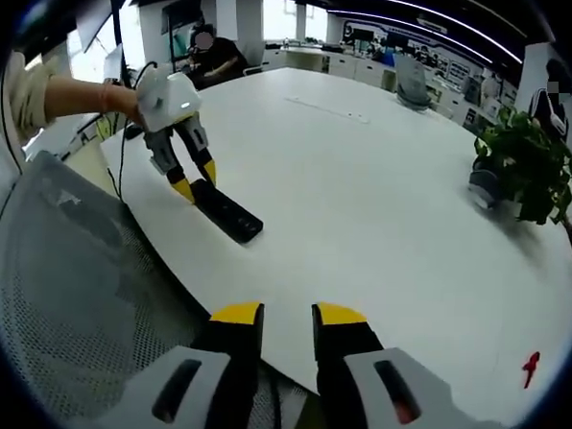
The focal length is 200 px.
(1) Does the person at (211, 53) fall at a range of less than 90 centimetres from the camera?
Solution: No
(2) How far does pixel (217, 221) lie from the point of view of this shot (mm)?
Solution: Roughly 286 millimetres
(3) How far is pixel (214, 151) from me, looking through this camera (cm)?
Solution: Roughly 41.0 centimetres
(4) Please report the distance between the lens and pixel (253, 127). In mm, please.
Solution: Roughly 480 millimetres
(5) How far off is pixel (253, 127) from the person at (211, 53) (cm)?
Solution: Roughly 216.2 centimetres
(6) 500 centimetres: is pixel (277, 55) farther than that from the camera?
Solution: No
